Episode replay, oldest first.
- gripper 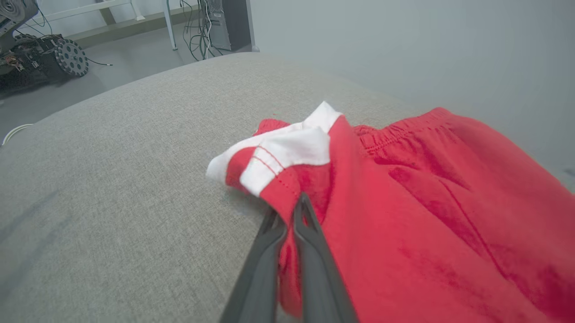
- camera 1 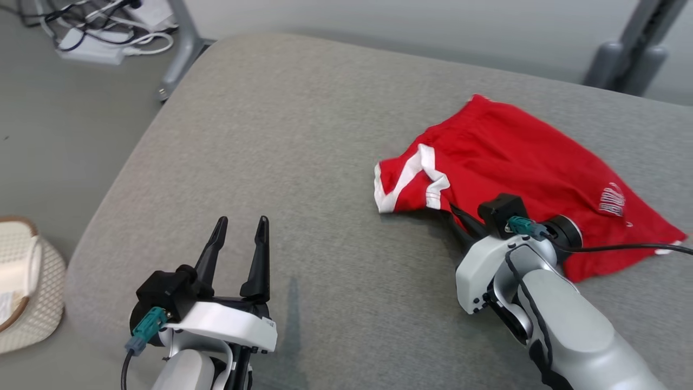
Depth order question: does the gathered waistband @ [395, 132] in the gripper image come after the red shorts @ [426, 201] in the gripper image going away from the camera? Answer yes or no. Yes
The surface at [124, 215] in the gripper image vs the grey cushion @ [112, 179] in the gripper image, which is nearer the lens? The surface at [124, 215] in the gripper image
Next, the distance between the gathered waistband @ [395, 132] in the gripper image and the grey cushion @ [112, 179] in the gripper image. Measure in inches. 10.0 in
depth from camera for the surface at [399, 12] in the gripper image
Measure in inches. 18.6 in
